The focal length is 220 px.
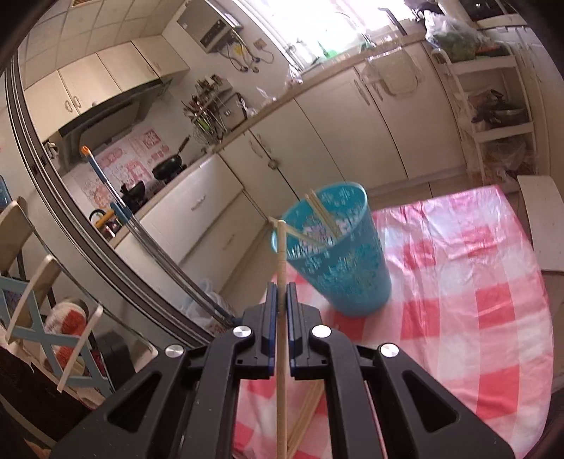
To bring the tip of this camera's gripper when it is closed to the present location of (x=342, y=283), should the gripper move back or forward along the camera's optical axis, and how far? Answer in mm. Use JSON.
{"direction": "forward", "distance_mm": 109}

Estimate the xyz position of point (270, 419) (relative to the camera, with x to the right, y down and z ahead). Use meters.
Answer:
(-0.016, 0.258, 0.224)

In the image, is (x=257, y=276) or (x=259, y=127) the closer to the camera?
(x=259, y=127)

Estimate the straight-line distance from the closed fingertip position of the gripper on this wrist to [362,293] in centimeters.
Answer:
16.4

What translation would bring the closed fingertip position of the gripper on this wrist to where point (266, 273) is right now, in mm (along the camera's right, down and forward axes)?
(-100, 198, 1211)

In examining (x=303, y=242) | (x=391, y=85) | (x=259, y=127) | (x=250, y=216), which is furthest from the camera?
(x=250, y=216)

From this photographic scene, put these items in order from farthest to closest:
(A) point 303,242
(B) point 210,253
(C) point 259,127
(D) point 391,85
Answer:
(B) point 210,253, (C) point 259,127, (D) point 391,85, (A) point 303,242

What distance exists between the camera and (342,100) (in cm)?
89.4

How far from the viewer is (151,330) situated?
1.649ft

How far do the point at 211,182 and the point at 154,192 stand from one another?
635mm

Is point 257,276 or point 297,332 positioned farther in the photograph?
point 257,276

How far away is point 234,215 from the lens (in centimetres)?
152.4

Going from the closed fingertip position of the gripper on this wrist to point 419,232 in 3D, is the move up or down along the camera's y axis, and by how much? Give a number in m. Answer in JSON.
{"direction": "up", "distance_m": 0.042}

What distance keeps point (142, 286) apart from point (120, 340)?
1.244ft

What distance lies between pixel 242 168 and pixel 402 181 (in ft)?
3.480

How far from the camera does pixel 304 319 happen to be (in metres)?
0.089

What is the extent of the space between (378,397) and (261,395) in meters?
0.295

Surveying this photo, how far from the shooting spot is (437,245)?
0.934 feet

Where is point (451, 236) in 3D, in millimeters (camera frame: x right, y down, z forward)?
(276, 1, 276)

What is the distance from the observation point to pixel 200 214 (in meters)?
1.286

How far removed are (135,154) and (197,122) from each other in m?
0.657

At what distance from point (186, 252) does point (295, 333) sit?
4.048ft

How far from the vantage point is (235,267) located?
4.852 ft

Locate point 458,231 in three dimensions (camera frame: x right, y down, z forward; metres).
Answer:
(0.292, -0.008, 0.271)

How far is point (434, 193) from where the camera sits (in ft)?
3.046

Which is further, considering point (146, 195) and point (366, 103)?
point (146, 195)

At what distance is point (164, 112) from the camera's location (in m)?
1.674
